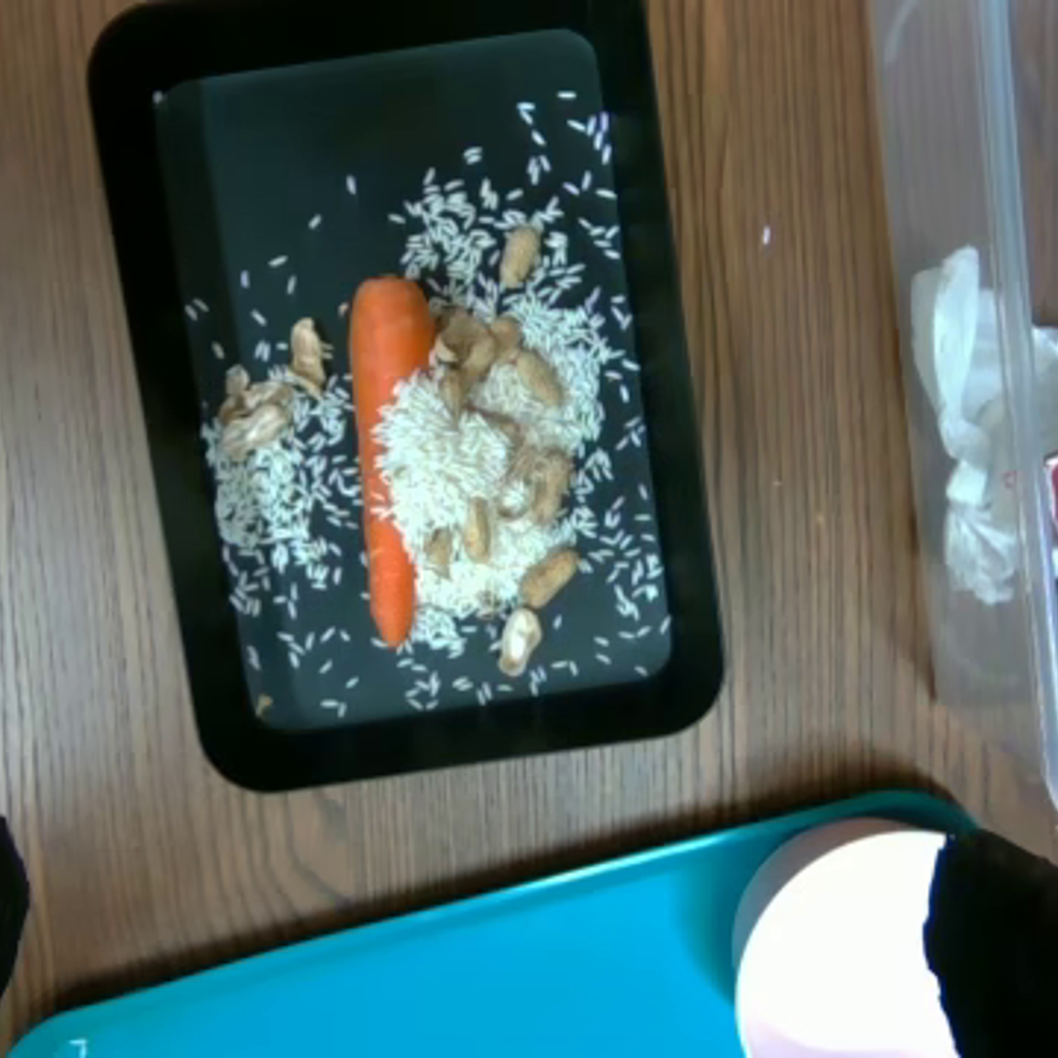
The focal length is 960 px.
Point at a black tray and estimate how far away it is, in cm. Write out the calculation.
Location: (213, 207)
Edges: (145, 407), (680, 331)
Size in pixels = √((680 − 145)² + (407 − 331)²) = 540 px
Physical size ≈ 20.2 cm
Distance from the camera = focal length × physical size ÷ size in pixels = 960 × 20.2 ÷ 540 = 35.9 cm
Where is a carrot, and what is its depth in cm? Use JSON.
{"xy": [395, 333], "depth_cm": 33.0}
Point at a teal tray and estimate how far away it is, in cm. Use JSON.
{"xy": [571, 965], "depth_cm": 38.1}
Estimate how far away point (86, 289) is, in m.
0.36
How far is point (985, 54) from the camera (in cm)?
26.4
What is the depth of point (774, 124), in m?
0.36
